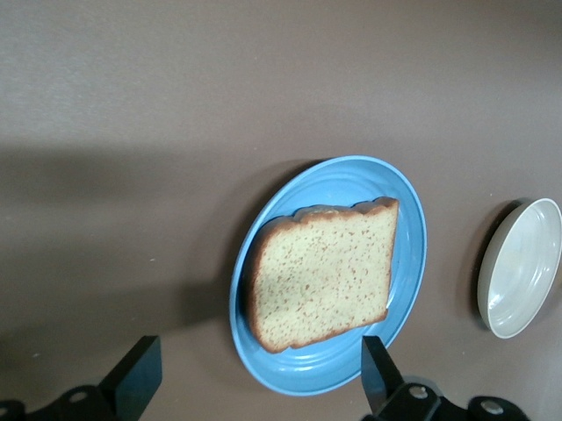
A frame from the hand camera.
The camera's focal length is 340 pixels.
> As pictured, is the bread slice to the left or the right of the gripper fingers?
Right
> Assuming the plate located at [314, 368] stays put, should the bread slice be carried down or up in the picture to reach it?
Down
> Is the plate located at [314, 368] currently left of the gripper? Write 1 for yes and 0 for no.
0
